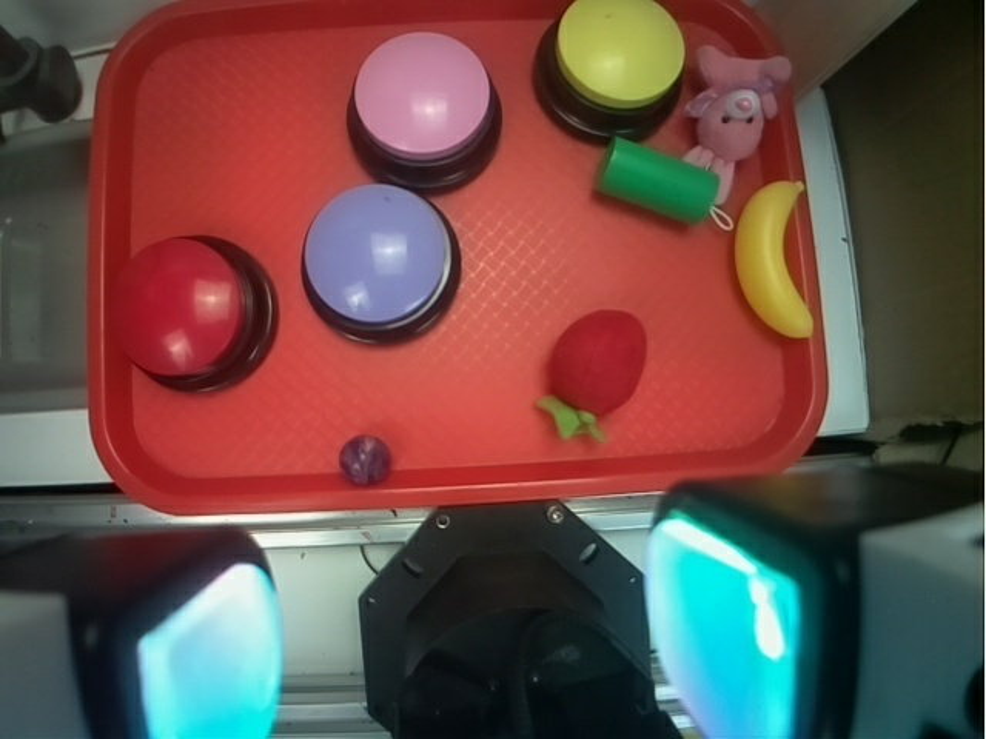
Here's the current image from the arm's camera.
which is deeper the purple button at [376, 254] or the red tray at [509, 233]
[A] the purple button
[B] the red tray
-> B
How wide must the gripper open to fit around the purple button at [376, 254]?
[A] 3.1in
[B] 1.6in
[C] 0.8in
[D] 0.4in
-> A
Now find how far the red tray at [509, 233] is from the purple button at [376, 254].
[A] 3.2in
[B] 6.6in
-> A
